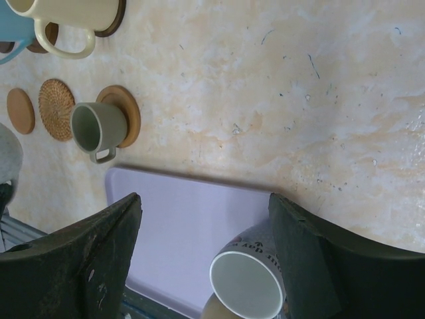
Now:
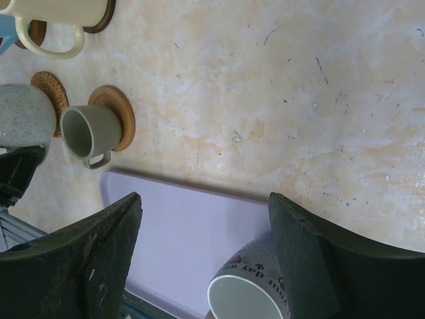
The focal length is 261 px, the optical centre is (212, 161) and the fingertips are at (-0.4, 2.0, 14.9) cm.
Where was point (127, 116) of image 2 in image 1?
[133, 113]
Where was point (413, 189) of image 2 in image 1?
[398, 171]
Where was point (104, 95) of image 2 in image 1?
[111, 94]
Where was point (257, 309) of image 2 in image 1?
[257, 284]
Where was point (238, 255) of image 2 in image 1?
[238, 236]
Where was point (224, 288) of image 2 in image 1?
[226, 263]
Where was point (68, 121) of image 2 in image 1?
[78, 116]
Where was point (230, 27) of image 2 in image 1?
[230, 29]
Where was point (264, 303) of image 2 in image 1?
[263, 276]
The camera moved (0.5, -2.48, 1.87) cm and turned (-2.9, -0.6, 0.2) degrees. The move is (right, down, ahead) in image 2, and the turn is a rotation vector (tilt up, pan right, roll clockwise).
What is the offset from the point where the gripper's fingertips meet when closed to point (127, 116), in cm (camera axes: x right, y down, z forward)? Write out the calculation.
Match in image 1: (133, 113)
Lens distortion: small
Without the rotation = (133, 113) rotated by (2.9, 0.6, -0.2) degrees = (135, 100)
Shift in y = 100 - 116 = -16 px
Pixels from centre = 100 - 161 = -61 px
Depth = (focal length × move down - pixels from centre × move ahead) / shift = (261 × (-2.48) - (-61) × 1.87) / (-16) = (-647.28 - (-114.07)) / (-16) = -533.21 / (-16) = 33.3 cm
Right of the camera = (x - centre x) × depth / focal length = (127 - 212) × 33.3 / 261 = -10.8 cm
Down from the camera = (y - centre y) × depth / focal length = (116 - 161) × 33.3 / 261 = -5.7 cm
From the fingertips = (right, down, depth) - fingertips = (-10.8, -5.7, 33.3) - (-0.4, 2.0, 14.9) = (-10.4, -7.7, 18.4) cm
Between the fingers? no
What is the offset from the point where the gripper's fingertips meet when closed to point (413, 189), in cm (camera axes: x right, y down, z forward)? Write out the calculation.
Match in image 1: (398, 171)
Lens distortion: small
Without the rotation = (398, 171) rotated by (2.9, 0.6, -0.2) degrees = (402, 157)
Shift in y = 157 - 189 = -32 px
Pixels from centre = 157 - 161 = -4 px
Depth = (focal length × move down - pixels from centre × move ahead) / shift = (261 × (-2.48) - (-4) × 1.87) / (-32) = (-647.28 - (-7.48)) / (-32) = -639.8 / (-32) = 20.0 cm
Right of the camera ≈ 15.6 cm
Down from the camera ≈ 2.1 cm
From the fingertips = (right, down, depth) - fingertips = (15.6, 2.1, 20.0) - (-0.4, 2.0, 14.9) = (16.0, 0.1, 5.1) cm
Between the fingers? no
